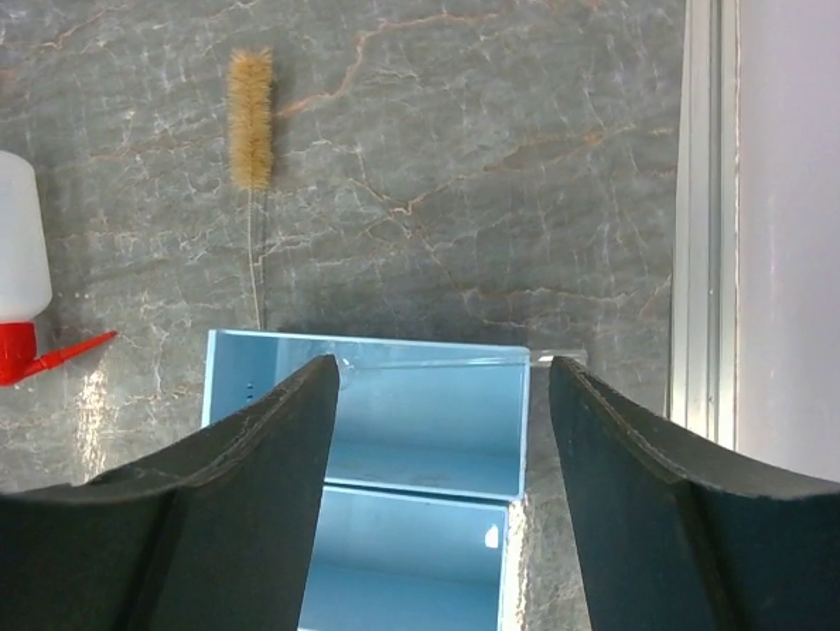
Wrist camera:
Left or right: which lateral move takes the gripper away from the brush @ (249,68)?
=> Right
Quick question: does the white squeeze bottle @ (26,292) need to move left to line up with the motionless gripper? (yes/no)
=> No
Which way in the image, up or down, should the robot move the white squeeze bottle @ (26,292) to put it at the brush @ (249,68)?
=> Up
